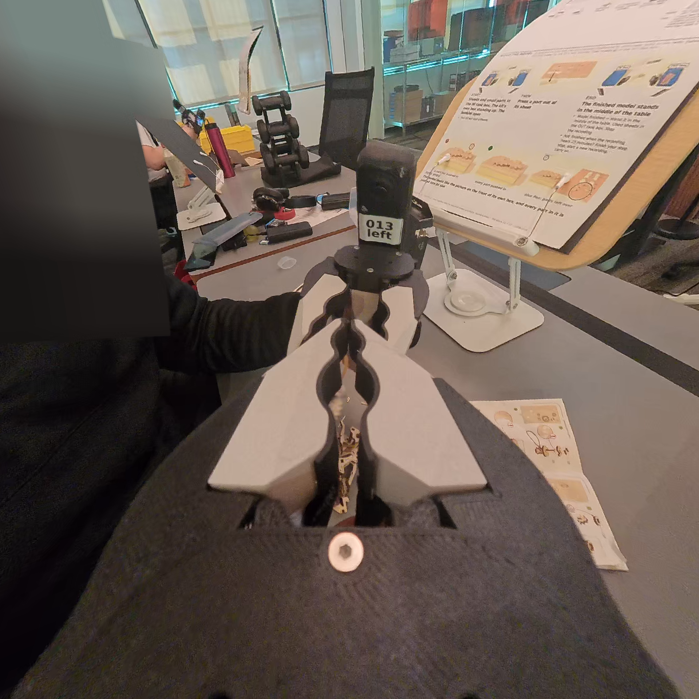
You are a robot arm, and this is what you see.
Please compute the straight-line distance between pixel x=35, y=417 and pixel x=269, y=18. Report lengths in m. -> around 5.625 metres
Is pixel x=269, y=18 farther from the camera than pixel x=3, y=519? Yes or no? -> yes
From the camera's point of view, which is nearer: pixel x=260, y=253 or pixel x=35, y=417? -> pixel x=35, y=417
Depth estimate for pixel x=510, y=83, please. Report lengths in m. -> around 0.428 metres
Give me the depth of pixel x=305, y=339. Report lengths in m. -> around 0.191 metres
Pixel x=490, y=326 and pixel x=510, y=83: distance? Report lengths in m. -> around 0.358 metres
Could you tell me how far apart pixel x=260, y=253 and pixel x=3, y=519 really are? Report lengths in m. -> around 0.735 metres
